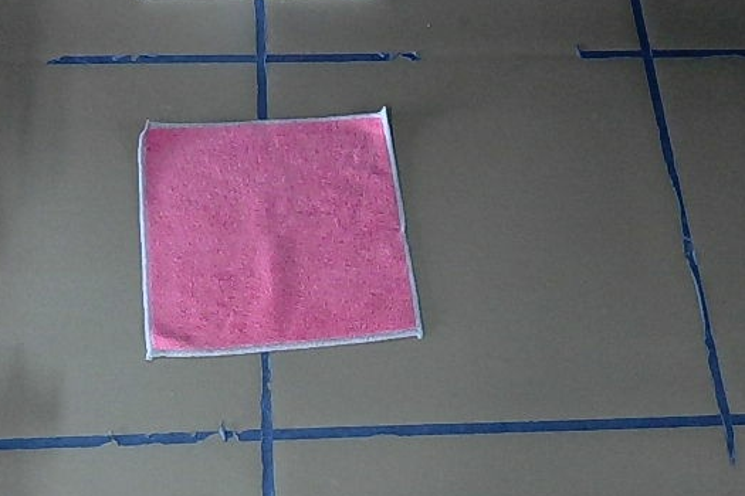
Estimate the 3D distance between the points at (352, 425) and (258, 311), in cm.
13.4
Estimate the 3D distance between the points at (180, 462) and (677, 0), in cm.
72.4
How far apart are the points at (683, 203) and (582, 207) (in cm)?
10.0
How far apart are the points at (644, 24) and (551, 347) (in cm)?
39.5
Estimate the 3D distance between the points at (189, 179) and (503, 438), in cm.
38.0
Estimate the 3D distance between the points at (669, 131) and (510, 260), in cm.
22.9
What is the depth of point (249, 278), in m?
0.890
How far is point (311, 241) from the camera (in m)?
0.914
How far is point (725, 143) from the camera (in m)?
0.979
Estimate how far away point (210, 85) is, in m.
0.976
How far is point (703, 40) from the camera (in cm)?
102.9
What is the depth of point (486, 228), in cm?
92.8
